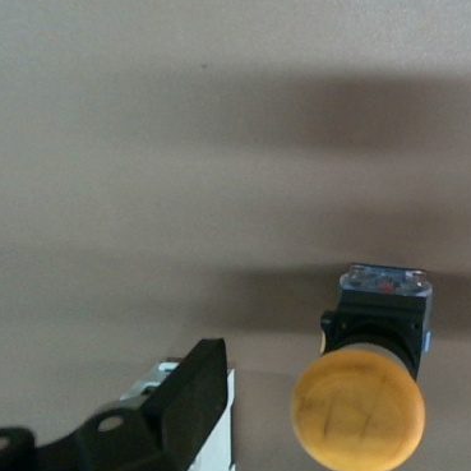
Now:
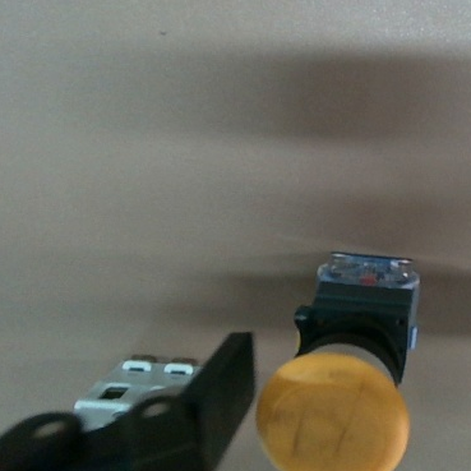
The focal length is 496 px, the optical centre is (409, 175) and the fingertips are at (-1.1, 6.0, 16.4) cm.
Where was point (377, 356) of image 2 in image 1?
[396, 354]
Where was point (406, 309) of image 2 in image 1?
[420, 315]
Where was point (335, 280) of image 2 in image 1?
[355, 288]
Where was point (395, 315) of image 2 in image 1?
[410, 320]
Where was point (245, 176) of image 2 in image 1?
[269, 191]
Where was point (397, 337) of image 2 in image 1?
[413, 339]
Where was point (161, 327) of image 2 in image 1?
[194, 331]
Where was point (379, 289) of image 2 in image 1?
[396, 296]
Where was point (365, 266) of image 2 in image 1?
[383, 276]
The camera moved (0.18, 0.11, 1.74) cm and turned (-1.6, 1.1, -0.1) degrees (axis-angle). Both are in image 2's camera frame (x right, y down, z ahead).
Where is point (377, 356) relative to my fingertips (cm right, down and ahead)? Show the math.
Same point in image 1: (396, 354)
Lens distortion: small
With the camera's turn undone = (396, 354) rotated by (1.6, -1.1, 0.1) degrees = (386, 339)
Disparity in y = 339 − 356 = -17 px
Pixels from centre = 339 − 175 = 164 px
Depth = (focal length × move down − pixels from centre × move ahead) ÷ disparity = (496 × 0.11 − 164 × 1.74) ÷ (-17) = (54.56 − 285.36) ÷ (-17) = -230.8 ÷ (-17) = 13.6 cm
Right of the camera = (x − centre x) × depth ÷ focal length = (377 − 409) × 13.6 ÷ 496 = -0.9 cm
Down from the camera = (y − centre y) × depth ÷ focal length = (356 − 175) × 13.6 ÷ 496 = 5.0 cm
Offset = (right, down, depth) − fingertips = (-0.9, 5.0, 13.6) − (-1.1, 6.0, 16.4) = (0.2, -1.0, -2.8) cm
Would the fingertips close on that exact spot? maybe
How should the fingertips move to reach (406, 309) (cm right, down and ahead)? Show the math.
Same point in image 1: (420, 315)
Lens distortion: small
With the camera's turn undone = (420, 315) rotated by (1.6, -1.1, 0.1) degrees = (410, 300)
Disparity in y = 300 − 309 = -9 px, too small to triangulate
Depth by eye ≈ 16.3 cm
Right of the camera = (x − centre x) × depth ÷ focal length = (406 − 409) × 16.3 ÷ 496 = -0.1 cm
Down from the camera = (y − centre y) × depth ÷ focal length = (309 − 175) × 16.3 ÷ 496 = 4.4 cm
Offset = (right, down, depth) − fingertips = (-0.1, 4.4, 16.3) − (-1.1, 6.0, 16.4) = (1.0, -1.6, -0.1) cm
Would the fingertips close on that exact spot? maybe
